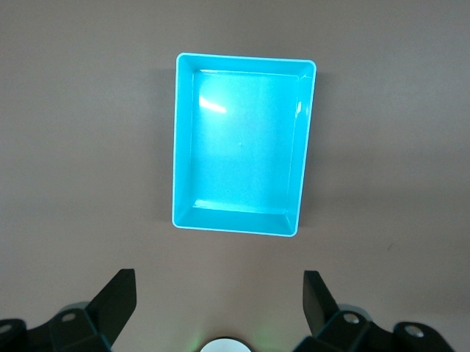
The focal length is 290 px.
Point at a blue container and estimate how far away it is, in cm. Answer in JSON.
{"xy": [244, 108], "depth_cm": 60.2}
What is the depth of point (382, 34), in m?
0.562
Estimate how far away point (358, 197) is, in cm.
63.0
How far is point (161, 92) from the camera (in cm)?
60.1
